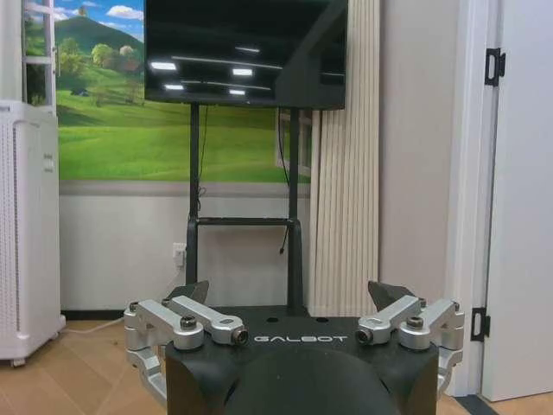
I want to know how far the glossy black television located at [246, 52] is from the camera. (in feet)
5.2 feet.
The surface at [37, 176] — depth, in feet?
4.6 feet.
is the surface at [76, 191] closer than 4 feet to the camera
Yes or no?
No.
